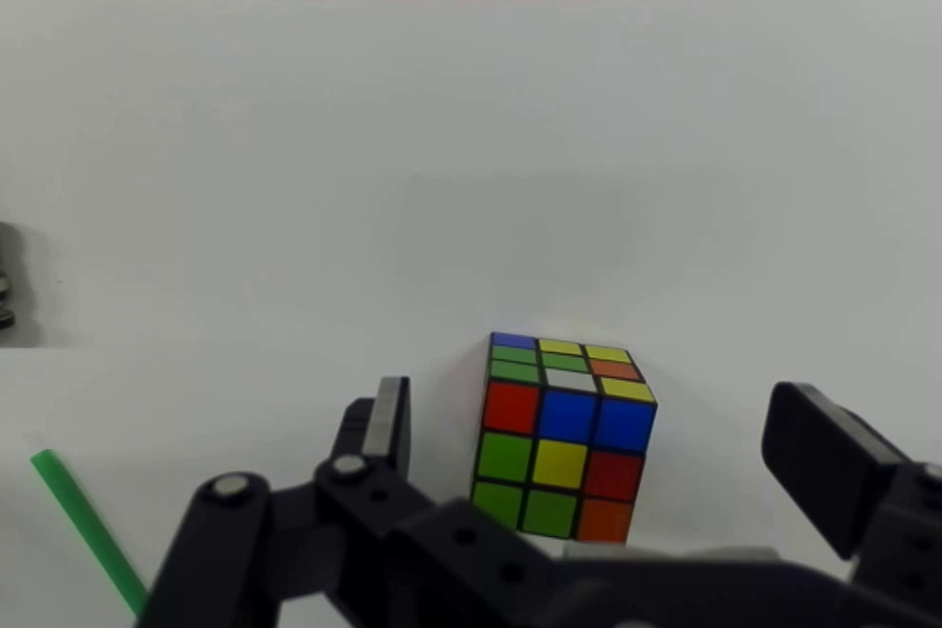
From the green stick at (53, 474) to the cube at (571, 403): what is the 3D move in camera-relative left/right, up/down and forward/back? Answer in cm. Roughly is fine.

21 to the right; 4 up; 8 back

In image coordinates, is the green stick at (53, 474) located right or left of the green block at (550, 507)?

left

Answer down or up: on screen, which way is the green block at (550, 507) from the cube at (571, 403)?

down

With the gripper camera view in mind, would the cube at (571, 403) be narrower than 3.4 centimeters?

No

